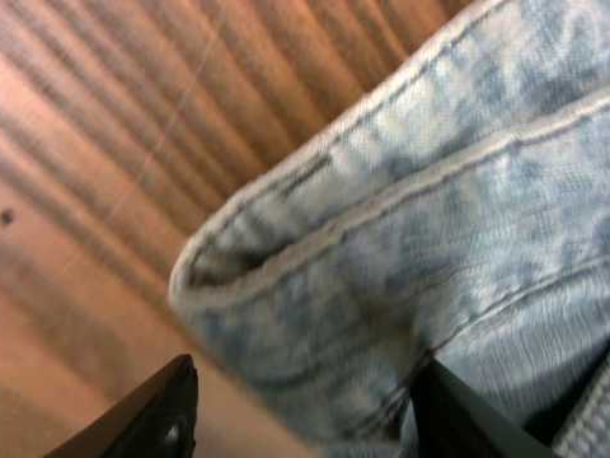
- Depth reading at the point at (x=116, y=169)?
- about 3.1 inches
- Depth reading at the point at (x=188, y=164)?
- about 3.2 inches
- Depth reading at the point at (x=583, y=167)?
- about 3.4 inches
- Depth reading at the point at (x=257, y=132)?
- about 3.1 inches
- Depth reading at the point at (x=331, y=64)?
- about 3.0 inches
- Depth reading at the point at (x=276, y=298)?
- about 3.5 inches
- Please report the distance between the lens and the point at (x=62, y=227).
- about 3.2 inches
